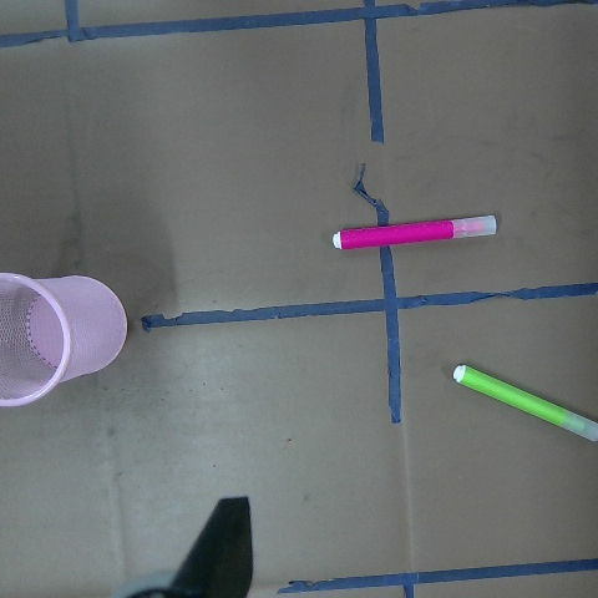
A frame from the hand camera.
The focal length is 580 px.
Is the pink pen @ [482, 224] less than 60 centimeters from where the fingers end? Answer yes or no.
yes
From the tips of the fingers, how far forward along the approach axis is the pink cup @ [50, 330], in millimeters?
322 millimeters along the approach axis.
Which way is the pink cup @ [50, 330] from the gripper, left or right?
Confirmed: left.
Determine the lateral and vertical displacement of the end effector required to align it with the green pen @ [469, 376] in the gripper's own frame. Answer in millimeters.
You'd move 60 millimeters right and 35 millimeters down.
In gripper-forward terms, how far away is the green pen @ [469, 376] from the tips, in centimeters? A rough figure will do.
Around 32 centimeters forward.
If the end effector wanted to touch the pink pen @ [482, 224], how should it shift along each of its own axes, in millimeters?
The gripper should go 71 millimeters right, 90 millimeters up and 325 millimeters forward.
